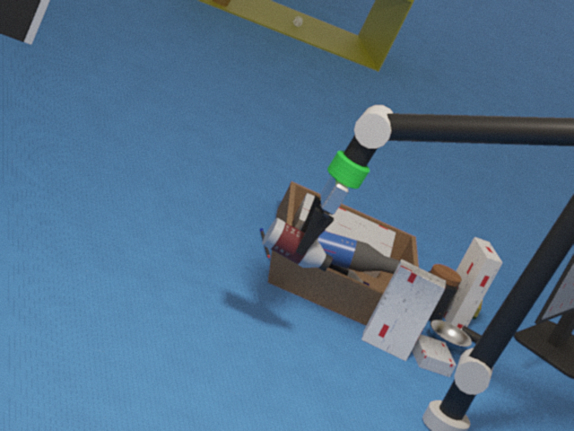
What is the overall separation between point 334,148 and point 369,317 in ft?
3.274

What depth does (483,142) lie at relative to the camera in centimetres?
274.0

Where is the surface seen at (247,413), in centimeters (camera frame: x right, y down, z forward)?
(-6.5, 32.2, 262.7)

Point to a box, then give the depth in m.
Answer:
[433, 356], 3.101 m

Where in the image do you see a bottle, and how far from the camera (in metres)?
(289, 245), 2.839 metres

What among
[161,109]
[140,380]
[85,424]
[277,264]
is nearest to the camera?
[85,424]

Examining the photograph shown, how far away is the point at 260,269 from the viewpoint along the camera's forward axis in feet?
10.433

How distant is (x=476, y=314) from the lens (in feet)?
11.305

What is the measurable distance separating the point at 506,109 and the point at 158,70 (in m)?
1.609

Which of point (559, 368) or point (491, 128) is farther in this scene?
point (559, 368)

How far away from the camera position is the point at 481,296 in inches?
131.07

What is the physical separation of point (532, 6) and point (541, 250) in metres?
4.571

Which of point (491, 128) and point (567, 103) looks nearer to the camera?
point (491, 128)

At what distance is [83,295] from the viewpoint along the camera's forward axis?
9.003 feet

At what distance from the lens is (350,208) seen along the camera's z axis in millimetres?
3495

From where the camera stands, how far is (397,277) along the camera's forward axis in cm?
304.3

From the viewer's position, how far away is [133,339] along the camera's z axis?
268.1 cm

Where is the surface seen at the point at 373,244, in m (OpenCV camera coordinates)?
(0.181, 0.061, 3.365)

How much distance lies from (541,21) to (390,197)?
3.232 meters
